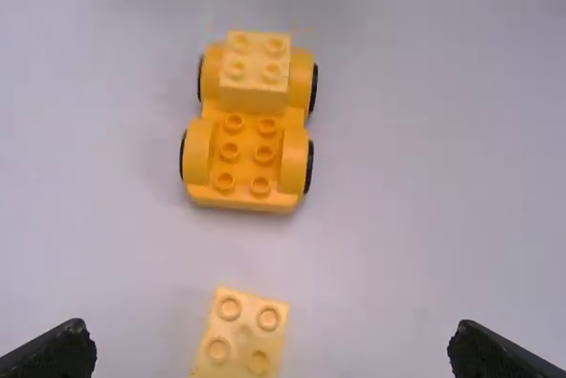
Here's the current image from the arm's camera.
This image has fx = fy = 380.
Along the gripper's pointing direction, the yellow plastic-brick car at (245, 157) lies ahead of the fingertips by 9.6 centimeters.
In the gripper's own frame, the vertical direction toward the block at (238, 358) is down.
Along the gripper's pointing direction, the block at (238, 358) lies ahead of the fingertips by 3.2 centimeters.
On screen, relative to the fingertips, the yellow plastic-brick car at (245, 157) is higher.
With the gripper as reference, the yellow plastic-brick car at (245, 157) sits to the left.
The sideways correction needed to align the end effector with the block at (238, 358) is 1.1 centimeters to the left.
